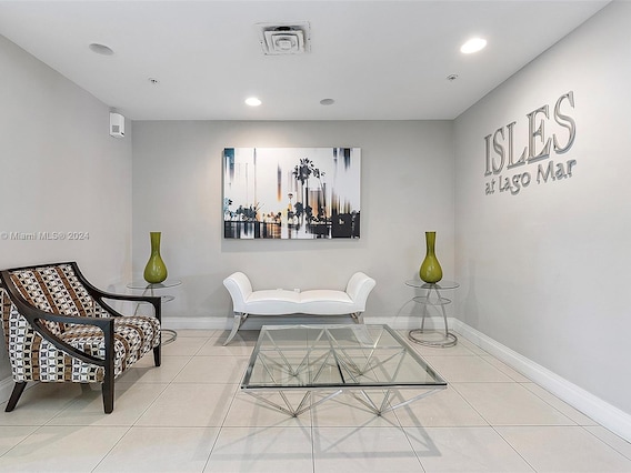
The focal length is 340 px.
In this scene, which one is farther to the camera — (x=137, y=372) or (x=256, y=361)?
(x=137, y=372)

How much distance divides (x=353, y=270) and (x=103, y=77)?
3.16m

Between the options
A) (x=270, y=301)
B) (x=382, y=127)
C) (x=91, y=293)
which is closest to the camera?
(x=91, y=293)

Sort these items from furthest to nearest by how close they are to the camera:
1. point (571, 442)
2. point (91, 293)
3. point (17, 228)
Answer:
point (91, 293) → point (17, 228) → point (571, 442)

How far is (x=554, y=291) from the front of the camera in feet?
8.31

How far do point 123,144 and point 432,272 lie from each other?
3747 millimetres

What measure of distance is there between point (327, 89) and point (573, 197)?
214 cm

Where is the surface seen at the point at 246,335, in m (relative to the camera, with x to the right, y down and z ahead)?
(-0.79, 1.12, 3.83)

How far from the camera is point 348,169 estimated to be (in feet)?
13.4

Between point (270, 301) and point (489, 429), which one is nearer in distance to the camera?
point (489, 429)

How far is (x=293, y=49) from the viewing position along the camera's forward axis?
2.48 metres

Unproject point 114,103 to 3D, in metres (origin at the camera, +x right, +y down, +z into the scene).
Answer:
(-2.11, -1.39, 3.51)

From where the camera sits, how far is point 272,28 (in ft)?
7.40

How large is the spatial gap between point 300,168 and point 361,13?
2.08m

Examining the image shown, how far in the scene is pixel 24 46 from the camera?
241cm

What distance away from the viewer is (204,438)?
1924 mm

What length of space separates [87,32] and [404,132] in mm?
3250

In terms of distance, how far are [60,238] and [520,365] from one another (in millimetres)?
4006

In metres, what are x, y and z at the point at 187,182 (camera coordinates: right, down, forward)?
(-1.55, -0.65, 4.07)

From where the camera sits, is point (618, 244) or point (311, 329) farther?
point (311, 329)

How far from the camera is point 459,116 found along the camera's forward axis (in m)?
4.03

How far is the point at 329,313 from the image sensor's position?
11.5 feet

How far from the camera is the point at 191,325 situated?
13.3ft
